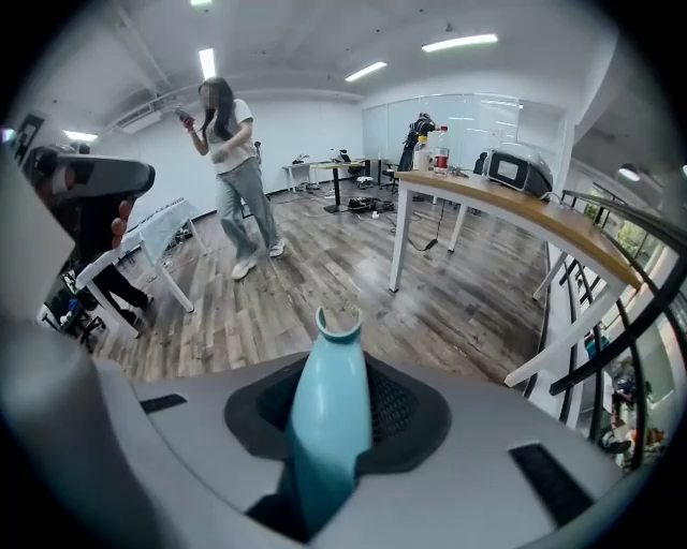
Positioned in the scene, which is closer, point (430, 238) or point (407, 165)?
point (430, 238)

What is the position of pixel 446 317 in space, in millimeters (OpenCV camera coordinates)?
(666, 295, 929)

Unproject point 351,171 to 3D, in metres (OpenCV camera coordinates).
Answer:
(0.292, -3.499, 5.058)

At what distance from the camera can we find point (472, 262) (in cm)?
134.9

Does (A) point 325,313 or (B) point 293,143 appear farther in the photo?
(B) point 293,143

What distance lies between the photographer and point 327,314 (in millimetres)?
1029

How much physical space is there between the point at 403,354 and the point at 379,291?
48.5 centimetres

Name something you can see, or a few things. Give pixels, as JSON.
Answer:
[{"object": "teal handle", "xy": [329, 413]}]

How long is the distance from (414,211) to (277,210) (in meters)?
2.560

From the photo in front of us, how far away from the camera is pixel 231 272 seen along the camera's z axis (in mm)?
1465

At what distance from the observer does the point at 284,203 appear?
341.1 centimetres

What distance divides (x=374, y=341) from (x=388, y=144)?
209.08 inches

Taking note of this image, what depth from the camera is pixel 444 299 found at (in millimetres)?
1041

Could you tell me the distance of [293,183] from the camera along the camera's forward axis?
4342mm

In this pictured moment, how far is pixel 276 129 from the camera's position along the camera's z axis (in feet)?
11.168

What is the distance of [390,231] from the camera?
1927 millimetres

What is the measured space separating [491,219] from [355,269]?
2909 mm

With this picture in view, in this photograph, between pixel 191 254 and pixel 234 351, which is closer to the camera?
pixel 234 351
